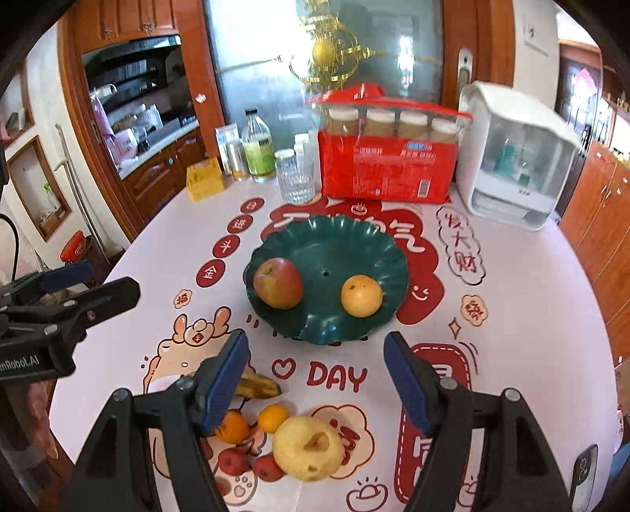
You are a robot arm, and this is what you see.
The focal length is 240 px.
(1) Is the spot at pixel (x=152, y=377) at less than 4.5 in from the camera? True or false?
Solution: false
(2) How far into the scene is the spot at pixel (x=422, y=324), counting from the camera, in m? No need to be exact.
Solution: 0.30
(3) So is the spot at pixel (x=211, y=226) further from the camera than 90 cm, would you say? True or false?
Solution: false
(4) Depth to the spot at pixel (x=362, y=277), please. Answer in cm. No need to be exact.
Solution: 30
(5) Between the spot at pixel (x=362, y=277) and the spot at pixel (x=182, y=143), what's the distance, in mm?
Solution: 1713
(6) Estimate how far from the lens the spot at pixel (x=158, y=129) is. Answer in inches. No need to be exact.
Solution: 45
